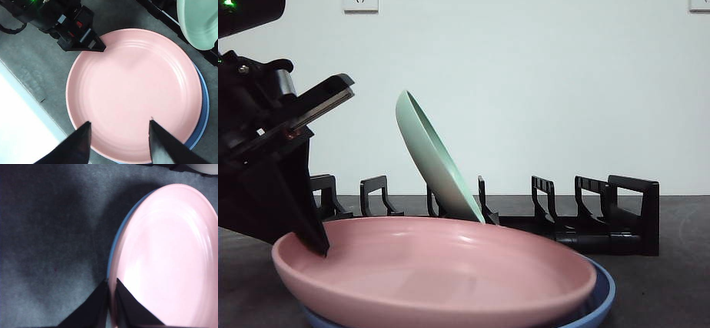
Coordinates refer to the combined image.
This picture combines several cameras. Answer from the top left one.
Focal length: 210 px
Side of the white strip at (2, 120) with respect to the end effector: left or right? The answer is left.
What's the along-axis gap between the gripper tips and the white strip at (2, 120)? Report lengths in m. About 0.190 m along the axis.
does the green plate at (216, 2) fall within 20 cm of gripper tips No
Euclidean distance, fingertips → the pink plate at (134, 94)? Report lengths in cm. It measures 21.7 cm.
